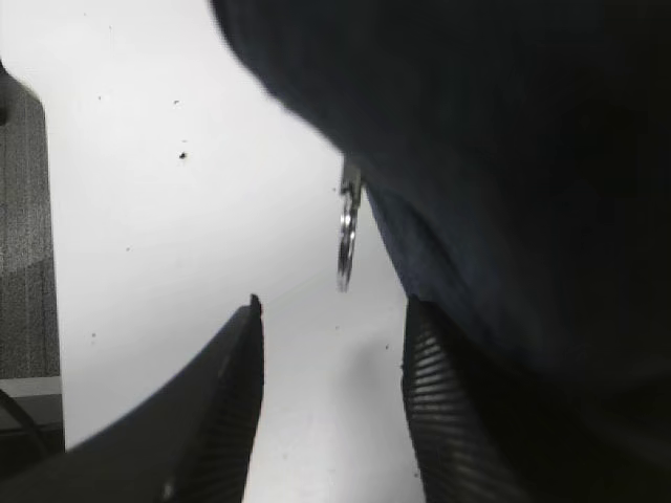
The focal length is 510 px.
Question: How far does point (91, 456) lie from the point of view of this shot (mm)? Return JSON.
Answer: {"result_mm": 65}

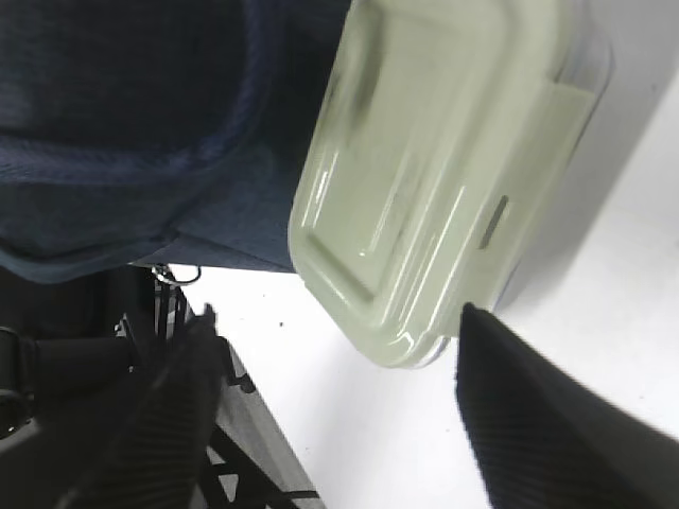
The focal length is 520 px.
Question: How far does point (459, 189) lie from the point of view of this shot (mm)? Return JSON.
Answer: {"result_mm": 158}

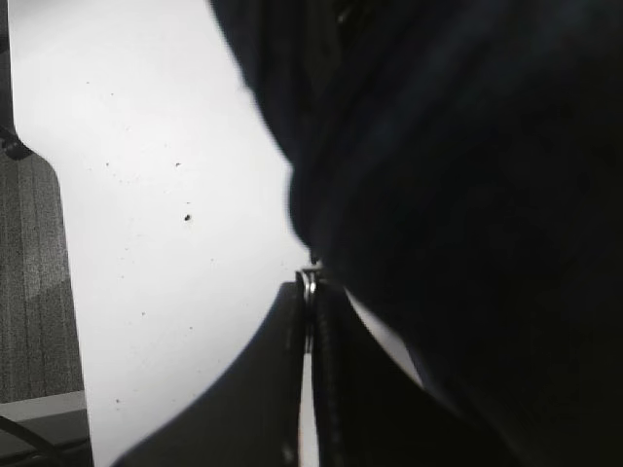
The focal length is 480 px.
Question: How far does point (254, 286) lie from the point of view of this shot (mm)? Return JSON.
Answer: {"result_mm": 200}

